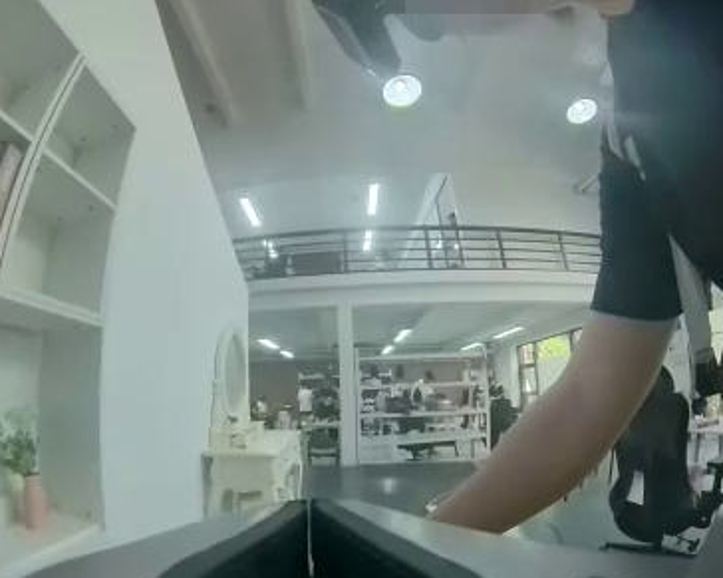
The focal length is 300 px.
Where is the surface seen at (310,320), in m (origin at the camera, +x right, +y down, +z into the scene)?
(-0.919, 0.570, 5.436)

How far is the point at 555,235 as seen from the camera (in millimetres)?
5754

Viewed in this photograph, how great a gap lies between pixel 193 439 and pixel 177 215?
1.267 metres

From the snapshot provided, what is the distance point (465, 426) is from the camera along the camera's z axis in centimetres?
481.2

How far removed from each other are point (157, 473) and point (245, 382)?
1.496 m

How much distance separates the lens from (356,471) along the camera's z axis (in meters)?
3.941

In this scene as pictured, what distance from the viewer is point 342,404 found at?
4.452 m

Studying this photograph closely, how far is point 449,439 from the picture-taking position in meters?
4.614

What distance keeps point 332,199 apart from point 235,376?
15.309 feet

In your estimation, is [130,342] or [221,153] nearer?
[130,342]

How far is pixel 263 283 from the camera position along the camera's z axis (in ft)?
16.413

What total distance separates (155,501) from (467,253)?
5.659m

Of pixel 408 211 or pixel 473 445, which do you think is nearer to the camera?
pixel 473 445

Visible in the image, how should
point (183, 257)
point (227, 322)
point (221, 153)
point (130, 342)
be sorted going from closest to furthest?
point (130, 342) < point (183, 257) < point (227, 322) < point (221, 153)

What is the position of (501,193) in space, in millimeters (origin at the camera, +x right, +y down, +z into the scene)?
(2870, -1995, 6150)

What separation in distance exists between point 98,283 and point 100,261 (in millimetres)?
61

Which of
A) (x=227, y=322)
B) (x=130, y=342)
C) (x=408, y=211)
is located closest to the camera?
(x=130, y=342)

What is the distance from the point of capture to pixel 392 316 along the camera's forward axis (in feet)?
18.906

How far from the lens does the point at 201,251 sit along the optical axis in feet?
5.839

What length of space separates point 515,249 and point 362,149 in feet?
11.099

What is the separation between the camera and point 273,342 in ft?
18.955

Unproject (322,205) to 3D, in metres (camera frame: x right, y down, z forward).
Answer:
(-0.754, -1.718, 6.167)

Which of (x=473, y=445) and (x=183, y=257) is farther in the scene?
(x=473, y=445)
